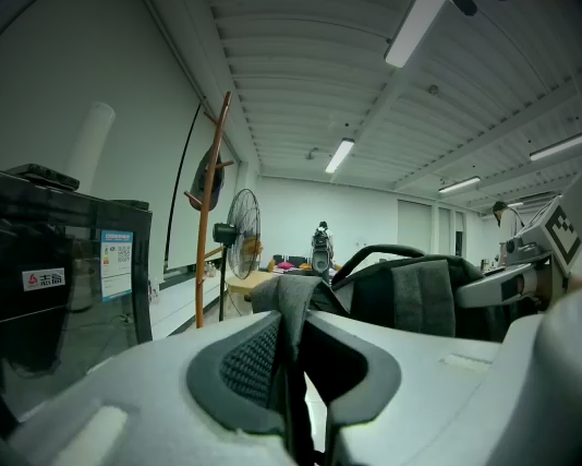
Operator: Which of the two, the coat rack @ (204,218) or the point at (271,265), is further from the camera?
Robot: The point at (271,265) is farther.
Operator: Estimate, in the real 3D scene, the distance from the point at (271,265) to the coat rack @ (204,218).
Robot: 10.5 feet
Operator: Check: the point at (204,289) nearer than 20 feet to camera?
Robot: Yes.
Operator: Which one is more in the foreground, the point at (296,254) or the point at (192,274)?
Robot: The point at (192,274) is the nearer one.
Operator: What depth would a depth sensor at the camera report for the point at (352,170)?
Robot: Roughly 12.0 feet.
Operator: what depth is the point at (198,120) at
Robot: The depth is 4.9 feet.
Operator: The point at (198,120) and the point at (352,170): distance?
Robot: Somewhere around 10.9 feet.
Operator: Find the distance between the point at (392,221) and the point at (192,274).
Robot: Straight line: 15.9 feet.
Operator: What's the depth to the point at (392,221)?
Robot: Its depth is about 13.8 feet.
